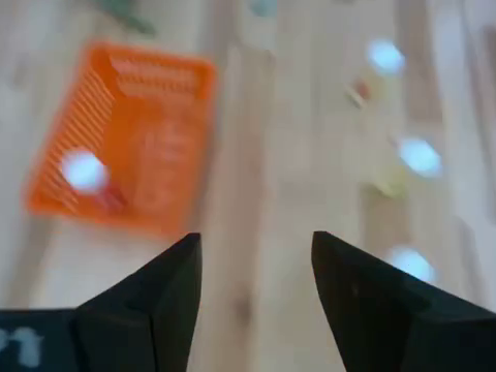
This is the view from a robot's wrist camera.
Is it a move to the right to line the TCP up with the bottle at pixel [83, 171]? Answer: No
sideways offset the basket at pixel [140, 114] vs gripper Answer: 9.8 centimetres left
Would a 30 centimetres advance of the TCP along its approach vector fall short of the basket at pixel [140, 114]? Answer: No
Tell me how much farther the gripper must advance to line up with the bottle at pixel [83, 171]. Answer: 12.7 centimetres
